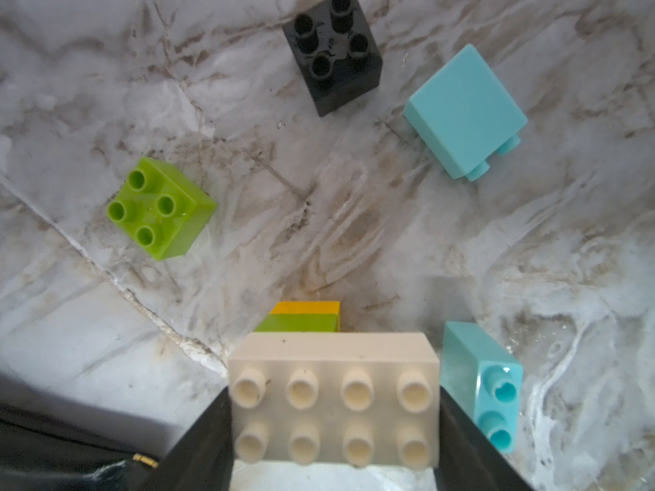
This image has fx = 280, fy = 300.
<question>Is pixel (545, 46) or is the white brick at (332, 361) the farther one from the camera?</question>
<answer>Pixel (545, 46)</answer>
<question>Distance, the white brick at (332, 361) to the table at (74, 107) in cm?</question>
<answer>17.6 cm</answer>
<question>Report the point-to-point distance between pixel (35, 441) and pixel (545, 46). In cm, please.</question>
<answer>30.3 cm</answer>
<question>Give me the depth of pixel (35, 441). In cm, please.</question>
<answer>14.4 cm</answer>
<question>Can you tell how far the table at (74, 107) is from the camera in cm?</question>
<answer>14.5 cm</answer>
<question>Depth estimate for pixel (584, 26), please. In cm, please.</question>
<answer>11.7 cm</answer>
